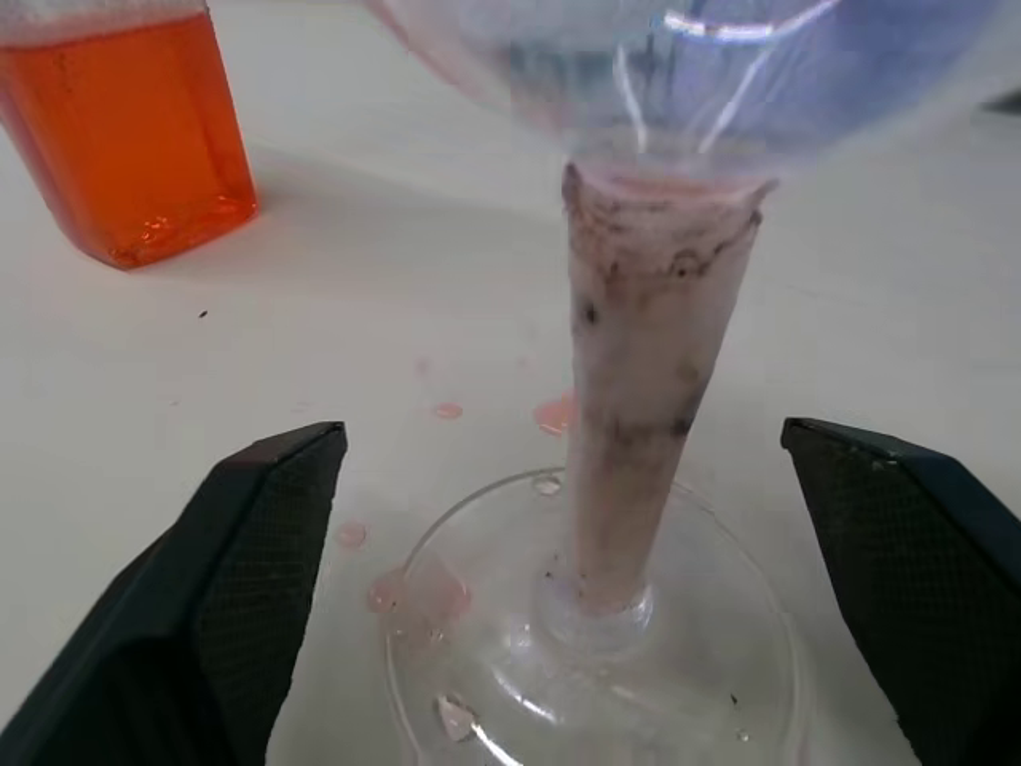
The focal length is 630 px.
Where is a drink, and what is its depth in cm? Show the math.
Position in the image: (118, 118)
Opposite edges: (97, 36), (153, 260)
Size in pixels = √((153 − 97)² + (260 − 36)²) = 231 px
Actual size ≈ 6.5 cm
Depth = focal length × actual size ÷ size in pixels = 630 × 6.5 ÷ 231 = 17.7 cm
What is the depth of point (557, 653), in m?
0.104
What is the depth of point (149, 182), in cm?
19.0
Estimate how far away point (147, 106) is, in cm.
17.9
